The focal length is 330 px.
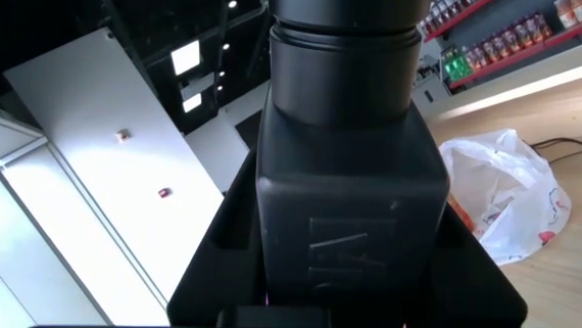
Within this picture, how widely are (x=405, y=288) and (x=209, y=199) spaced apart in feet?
11.057

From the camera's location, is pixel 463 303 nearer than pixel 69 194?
Yes

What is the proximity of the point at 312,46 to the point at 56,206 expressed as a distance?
3.574 m

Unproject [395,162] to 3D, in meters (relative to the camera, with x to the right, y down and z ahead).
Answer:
(0.020, 0.000, 0.062)

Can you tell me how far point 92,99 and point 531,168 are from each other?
3663 millimetres

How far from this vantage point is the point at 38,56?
322.5 cm

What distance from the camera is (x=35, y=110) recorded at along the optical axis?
3.142m

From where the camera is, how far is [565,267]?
0.412 meters

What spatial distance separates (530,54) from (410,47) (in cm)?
218.1

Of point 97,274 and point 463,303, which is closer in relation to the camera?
point 463,303

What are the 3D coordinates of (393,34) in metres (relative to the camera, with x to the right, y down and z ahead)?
(0.019, -0.024, 0.061)

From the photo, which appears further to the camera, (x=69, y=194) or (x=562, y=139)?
(x=69, y=194)

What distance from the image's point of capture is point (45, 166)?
119.62 inches

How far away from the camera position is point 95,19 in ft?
10.950

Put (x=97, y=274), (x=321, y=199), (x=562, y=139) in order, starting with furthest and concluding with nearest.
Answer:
(x=97, y=274), (x=562, y=139), (x=321, y=199)

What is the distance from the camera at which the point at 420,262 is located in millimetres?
69

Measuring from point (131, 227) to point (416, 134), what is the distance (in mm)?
3468

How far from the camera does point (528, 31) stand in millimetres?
1725

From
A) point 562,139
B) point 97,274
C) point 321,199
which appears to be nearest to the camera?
point 321,199

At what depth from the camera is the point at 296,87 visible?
68 millimetres

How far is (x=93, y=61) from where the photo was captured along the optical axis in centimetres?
336.8

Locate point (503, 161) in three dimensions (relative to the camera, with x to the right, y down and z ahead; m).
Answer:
(0.365, -0.003, 0.558)

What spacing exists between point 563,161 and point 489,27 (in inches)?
77.97
